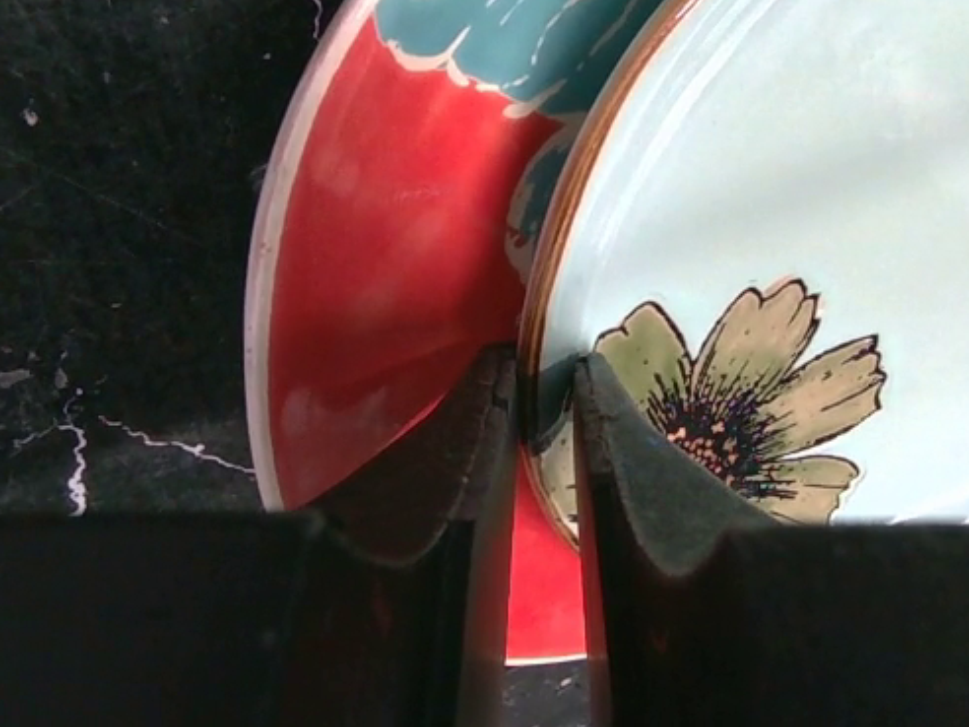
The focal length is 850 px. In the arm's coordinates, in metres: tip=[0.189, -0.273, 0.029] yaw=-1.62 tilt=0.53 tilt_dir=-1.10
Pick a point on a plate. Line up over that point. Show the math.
Plate: pixel (938, 239)
Going straight down, the gripper lands at: (541, 367)
Offset right in the picture ≈ 0.089 m
Offset up in the picture ≈ 0.004 m
Picture right, in the arm's axes = (cos(yaw), sin(yaw)) = (cos(-1.62), sin(-1.62)) = (-0.049, -0.999)
Picture up, in the arm's axes = (-sin(yaw), cos(yaw)) = (0.999, -0.049)
Move = offset right * picture right + offset up * picture up = 0.089 * (-0.049, -0.999) + 0.004 * (0.999, -0.049) = (0.000, -0.089) m
Target = tip + move = (0.189, -0.273) + (0.000, -0.089) = (0.189, -0.362) m
Length of the move = sqrt(0.000^2 + (-0.089)^2) = 0.089 m
Lined up already (within 0.02 m)? 0.089 >= 0.02, so no
